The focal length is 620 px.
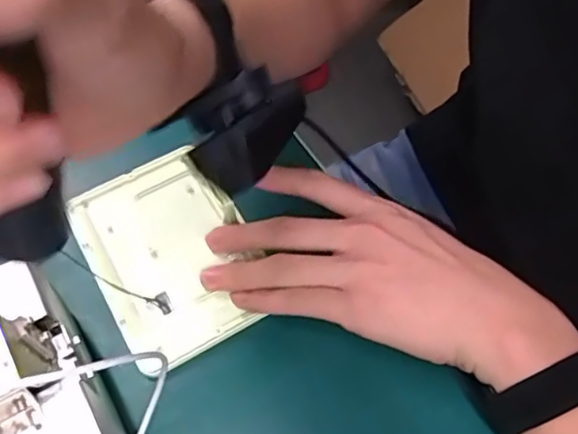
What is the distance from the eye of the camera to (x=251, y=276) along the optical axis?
14.20 inches

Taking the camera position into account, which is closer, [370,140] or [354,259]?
[354,259]

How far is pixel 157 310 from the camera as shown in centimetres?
36.6

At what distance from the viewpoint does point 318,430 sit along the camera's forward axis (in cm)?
35.0

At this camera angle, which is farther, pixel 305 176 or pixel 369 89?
pixel 369 89

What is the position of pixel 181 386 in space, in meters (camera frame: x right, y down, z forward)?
(-0.063, 0.098, 0.358)

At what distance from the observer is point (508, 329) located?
0.311 m

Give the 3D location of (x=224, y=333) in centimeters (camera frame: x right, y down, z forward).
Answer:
(-3.9, 7.0, 37.0)

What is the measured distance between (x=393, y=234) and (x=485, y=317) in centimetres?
6.7

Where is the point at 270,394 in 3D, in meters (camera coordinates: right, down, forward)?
(-0.011, 0.103, 0.358)

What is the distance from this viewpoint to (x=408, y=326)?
0.326 meters

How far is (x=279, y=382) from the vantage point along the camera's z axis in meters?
0.362

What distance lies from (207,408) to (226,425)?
1.5cm

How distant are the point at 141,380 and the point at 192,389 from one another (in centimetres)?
3.0

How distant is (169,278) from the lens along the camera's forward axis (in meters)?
0.380

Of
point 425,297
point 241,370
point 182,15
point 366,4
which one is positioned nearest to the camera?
point 182,15

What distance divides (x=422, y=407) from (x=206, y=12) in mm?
246

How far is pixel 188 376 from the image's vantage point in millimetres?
362

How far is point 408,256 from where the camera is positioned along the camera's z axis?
33.8 centimetres

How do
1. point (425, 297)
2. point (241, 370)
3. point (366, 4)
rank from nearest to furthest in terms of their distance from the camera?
point (425, 297)
point (241, 370)
point (366, 4)

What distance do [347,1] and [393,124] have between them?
0.685 metres

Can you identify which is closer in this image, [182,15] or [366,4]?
[182,15]

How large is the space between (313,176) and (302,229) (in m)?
0.035
